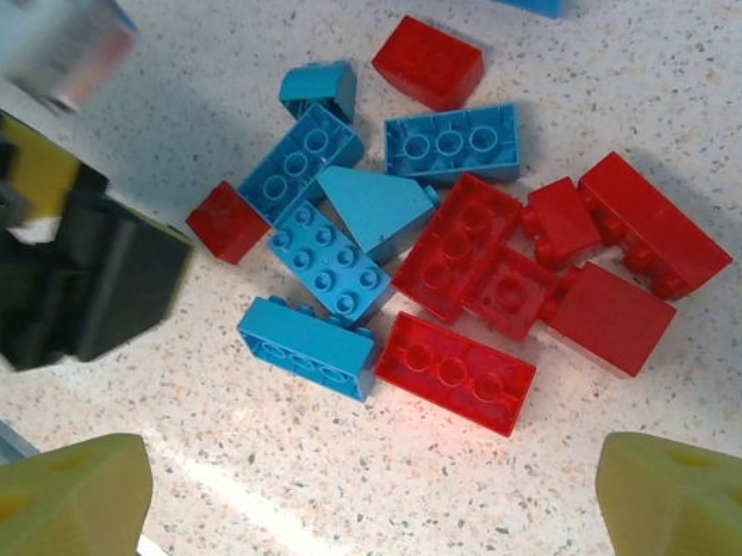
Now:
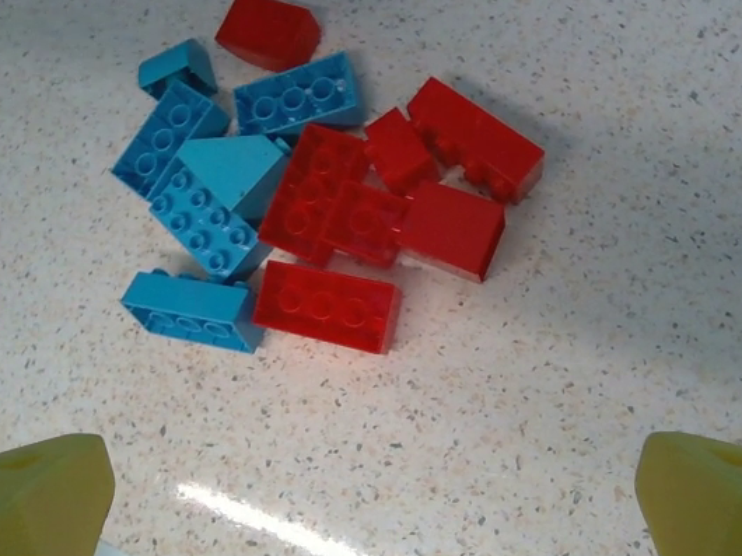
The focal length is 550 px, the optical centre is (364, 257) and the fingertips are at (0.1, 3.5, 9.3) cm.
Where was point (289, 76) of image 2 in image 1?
[448, 117]
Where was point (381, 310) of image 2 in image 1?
[516, 390]
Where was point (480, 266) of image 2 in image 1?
[633, 367]
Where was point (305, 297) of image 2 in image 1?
[435, 359]
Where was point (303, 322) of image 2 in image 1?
[428, 385]
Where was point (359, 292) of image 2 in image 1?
[495, 366]
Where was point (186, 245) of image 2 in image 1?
[311, 285]
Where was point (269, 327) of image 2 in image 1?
[389, 381]
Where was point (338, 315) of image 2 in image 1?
[469, 386]
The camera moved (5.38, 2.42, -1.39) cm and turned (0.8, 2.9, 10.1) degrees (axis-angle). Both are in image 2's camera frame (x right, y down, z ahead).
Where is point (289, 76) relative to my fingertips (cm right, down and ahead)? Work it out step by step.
Match in image 1: (448, 117)
Lens distortion: small
Corrected for the turn = (448, 117) rotated by (-0.8, -2.9, -10.1) degrees = (395, 116)
Parallax in x = 395 − 289 = 106 px
Pixels from centre = 395 − 364 = 31 px
Depth = (focal length × move right − pixels from centre × move ahead) / parallax = (550 × 5.38 − 31 × (-1.39)) / 106 = (2959 − (-43.09)) / 106 = 3002.09 / 106 = 28.3 cm
Right of the camera = (x − centre x) × depth / focal length = (289 − 364) × 28.3 / 550 = -3.9 cm
Down from the camera = (y − centre y) × depth / focal length = (76 − 257) × 28.3 / 550 = -9.3 cm
From the fingertips = (right, down, depth) − fingertips = (-3.9, -9.3, 28.3) − (0.1, 3.5, 9.3) = (-4.0, -12.8, 19.0) cm
Between the fingers? no
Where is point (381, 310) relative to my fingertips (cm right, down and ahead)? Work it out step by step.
Match in image 1: (516, 390)
Lens distortion: small
Corrected for the turn = (516, 390) rotated by (-0.8, -2.9, -10.1) degrees = (508, 370)
Parallax in x = 508 − 381 = 127 px
Pixels from centre = 508 − 364 = 144 px
Depth = (focal length × move right − pixels from centre × move ahead) / parallax = (550 × 5.38 − 144 × (-1.39)) / 127 = (2959 − (-200.16)) / 127 = 3159.16 / 127 = 24.9 cm
Right of the camera = (x − centre x) × depth / focal length = (381 − 364) × 24.9 / 550 = 0.8 cm
Down from the camera = (y − centre y) × depth / focal length = (310 − 257) × 24.9 / 550 = 2.4 cm
From the fingertips = (right, down, depth) − fingertips = (0.8, 2.4, 24.9) − (0.1, 3.5, 9.3) = (0.7, -1.1, 15.6) cm
Between the fingers? no
